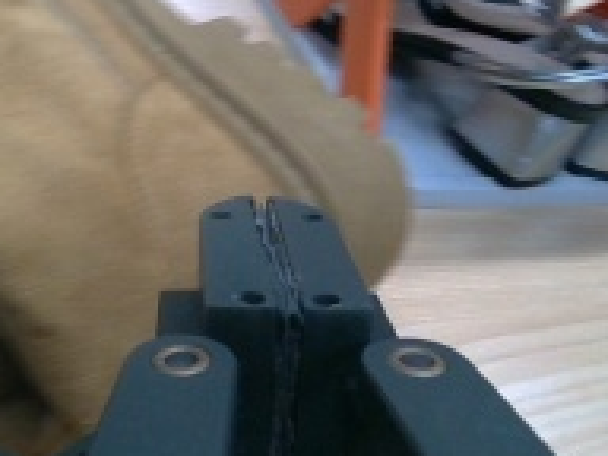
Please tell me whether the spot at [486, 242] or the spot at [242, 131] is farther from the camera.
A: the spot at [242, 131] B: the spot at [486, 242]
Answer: B
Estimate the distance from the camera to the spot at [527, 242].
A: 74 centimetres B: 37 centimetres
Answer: B
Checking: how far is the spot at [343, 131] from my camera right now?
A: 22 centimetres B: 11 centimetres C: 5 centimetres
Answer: A
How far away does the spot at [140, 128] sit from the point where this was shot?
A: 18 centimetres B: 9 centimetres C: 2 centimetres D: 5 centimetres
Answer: A
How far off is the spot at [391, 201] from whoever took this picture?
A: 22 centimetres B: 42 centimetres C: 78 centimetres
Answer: A
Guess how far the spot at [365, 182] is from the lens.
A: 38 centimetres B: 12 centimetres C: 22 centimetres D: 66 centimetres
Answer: C
